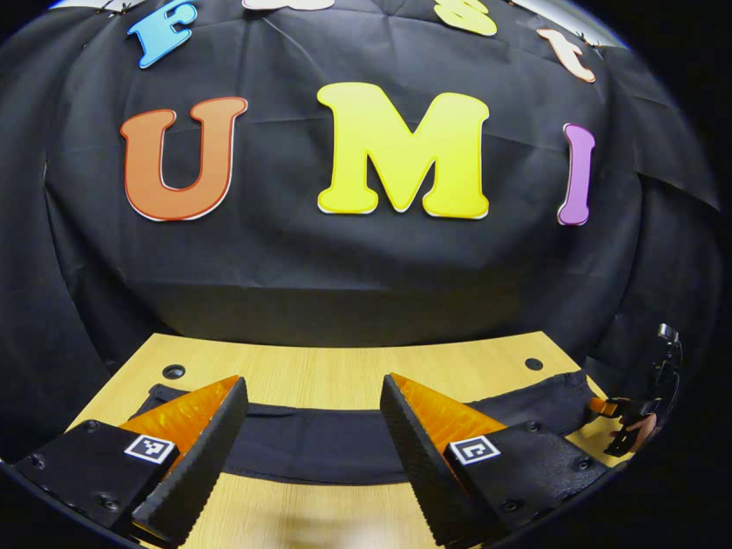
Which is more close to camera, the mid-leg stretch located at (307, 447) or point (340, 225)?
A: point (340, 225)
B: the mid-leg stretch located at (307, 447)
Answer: B
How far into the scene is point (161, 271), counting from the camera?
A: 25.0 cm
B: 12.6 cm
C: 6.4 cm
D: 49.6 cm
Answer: D
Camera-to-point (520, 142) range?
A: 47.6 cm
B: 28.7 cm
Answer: A
